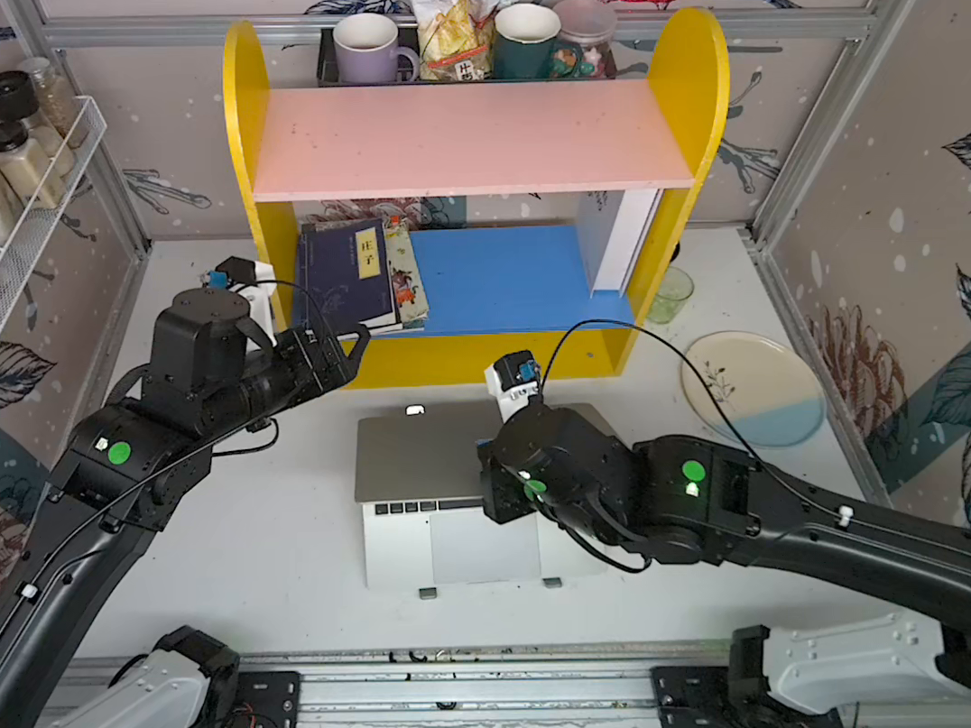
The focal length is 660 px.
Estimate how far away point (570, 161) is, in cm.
74.9
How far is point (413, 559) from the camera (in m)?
0.829
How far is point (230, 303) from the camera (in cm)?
50.1
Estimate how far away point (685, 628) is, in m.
0.811
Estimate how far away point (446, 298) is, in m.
0.944
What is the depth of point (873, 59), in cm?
96.5
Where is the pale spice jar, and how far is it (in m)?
(19, 158), 0.769 m
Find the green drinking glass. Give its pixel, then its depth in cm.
(674, 289), 110.5 cm
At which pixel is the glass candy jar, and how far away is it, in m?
(587, 23), 0.858 m
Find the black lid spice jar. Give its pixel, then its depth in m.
(5, 96), 0.782 m
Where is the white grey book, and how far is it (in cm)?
(630, 233), 86.5 cm
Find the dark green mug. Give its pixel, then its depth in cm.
(524, 39), 80.8 cm
